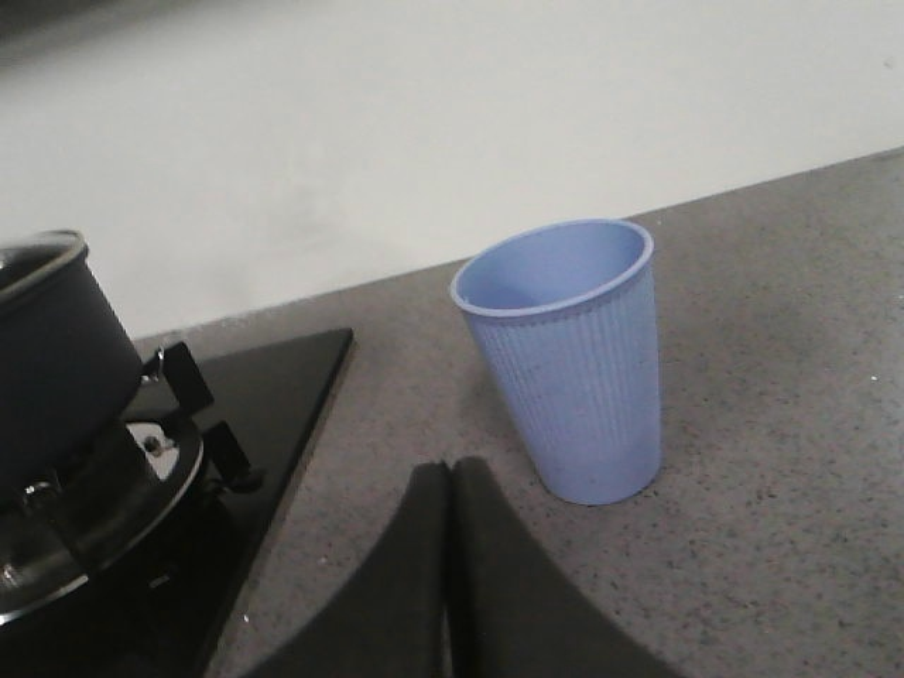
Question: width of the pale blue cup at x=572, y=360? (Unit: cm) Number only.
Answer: 6.7

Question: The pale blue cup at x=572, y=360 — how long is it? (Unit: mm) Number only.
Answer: 120

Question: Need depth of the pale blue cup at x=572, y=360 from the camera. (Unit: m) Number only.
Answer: 0.252

